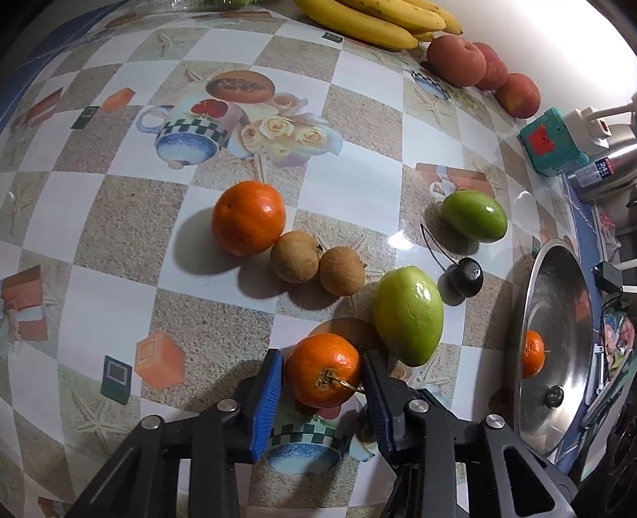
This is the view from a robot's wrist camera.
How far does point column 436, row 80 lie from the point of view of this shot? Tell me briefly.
Somewhere near 9.1 in.
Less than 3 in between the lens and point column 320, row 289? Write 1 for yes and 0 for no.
0
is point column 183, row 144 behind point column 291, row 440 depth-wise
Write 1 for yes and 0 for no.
1
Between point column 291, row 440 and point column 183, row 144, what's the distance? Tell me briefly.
About 7.4 in.
